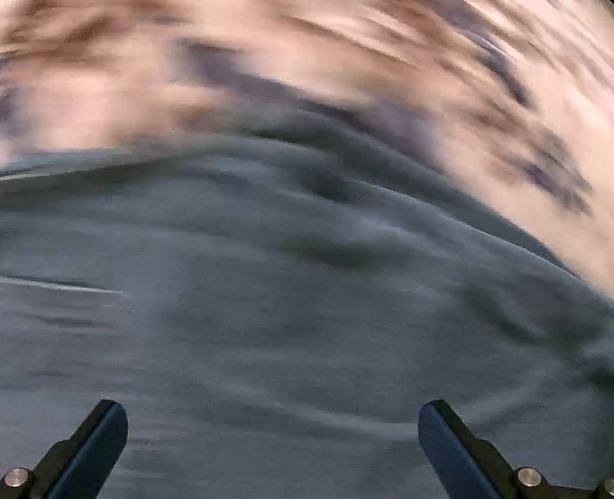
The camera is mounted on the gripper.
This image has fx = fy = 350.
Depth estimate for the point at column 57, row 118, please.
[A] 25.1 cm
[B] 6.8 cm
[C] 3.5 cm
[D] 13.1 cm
D
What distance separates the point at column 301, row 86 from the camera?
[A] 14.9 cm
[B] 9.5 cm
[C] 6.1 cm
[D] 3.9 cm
A
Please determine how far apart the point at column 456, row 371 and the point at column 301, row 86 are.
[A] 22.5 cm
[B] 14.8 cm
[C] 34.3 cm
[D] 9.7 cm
B
